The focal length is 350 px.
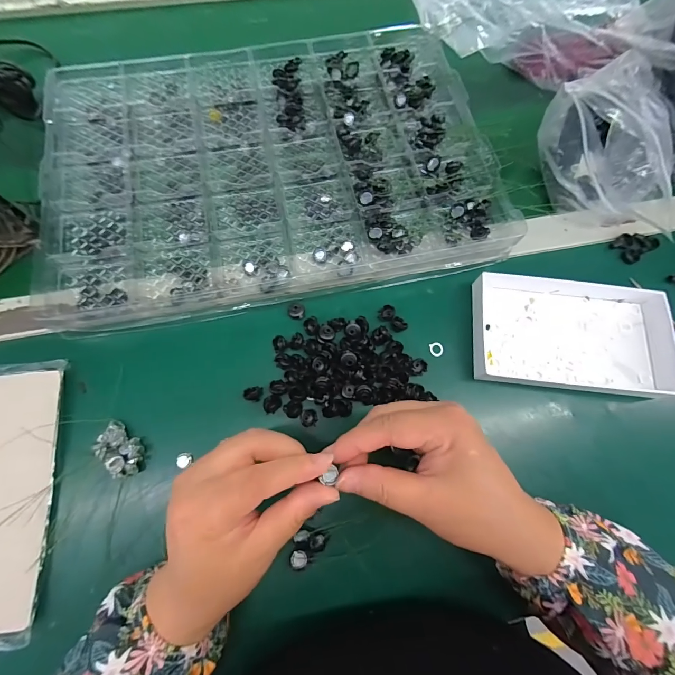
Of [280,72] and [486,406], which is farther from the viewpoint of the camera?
[280,72]

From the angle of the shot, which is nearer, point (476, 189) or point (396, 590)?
point (396, 590)

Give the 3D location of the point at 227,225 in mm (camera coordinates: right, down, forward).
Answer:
(-108, -110, 343)

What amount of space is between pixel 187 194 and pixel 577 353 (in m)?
0.415

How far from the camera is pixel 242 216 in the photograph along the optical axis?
13.77 inches

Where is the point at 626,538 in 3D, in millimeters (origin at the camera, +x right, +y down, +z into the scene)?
(197, 137, 238)

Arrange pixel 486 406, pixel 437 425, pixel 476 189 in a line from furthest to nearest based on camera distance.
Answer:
pixel 476 189 > pixel 486 406 > pixel 437 425

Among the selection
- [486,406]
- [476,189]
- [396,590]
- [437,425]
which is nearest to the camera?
[437,425]

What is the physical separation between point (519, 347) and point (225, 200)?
1.061ft

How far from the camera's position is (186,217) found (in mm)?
346

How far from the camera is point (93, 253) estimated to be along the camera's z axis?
32.7cm

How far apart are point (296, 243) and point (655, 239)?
0.381 m

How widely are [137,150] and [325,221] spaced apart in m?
0.215

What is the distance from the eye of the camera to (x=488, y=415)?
31.2 centimetres

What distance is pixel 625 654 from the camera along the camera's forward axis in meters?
0.188

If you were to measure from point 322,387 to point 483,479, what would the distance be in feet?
0.494

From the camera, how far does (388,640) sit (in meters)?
0.249

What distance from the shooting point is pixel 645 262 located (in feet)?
1.199

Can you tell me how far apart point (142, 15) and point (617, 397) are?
739mm

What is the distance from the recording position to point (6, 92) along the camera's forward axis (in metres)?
0.393

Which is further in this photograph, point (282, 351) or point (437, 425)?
point (282, 351)

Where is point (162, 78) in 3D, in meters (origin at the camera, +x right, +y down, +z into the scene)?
(-0.201, -0.297, 0.400)

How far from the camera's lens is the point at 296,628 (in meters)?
0.251
